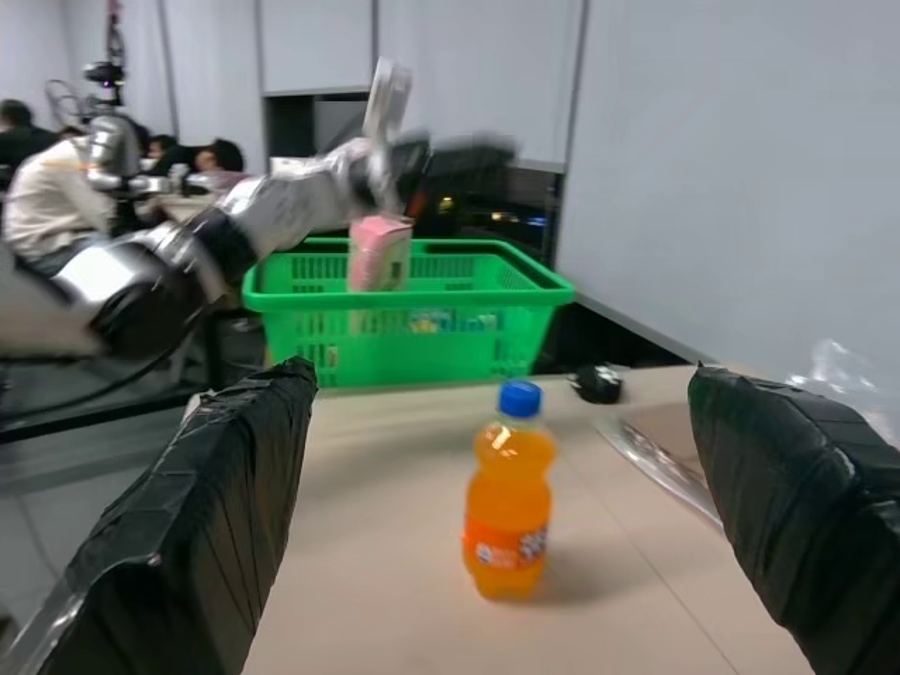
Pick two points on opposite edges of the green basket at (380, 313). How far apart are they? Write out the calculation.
Actual size ≈ 37.3 cm
Endpoints: (254, 311), (552, 316)
Size in the image = sqrt((552 - 254)^2 + (316 - 311)^2) = 298 px
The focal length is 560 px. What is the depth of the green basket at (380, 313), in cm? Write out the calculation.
Distance = focal length * actual size / size in the image = 560 * 37.3 / 298 = 70.1 cm
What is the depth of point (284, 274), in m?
0.83
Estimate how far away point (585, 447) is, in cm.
58.4
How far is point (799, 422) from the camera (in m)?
0.07
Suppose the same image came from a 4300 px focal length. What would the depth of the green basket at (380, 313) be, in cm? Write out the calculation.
Distance = focal length * actual size / size in the image = 4300 * 37.3 / 298 = 538.2 cm
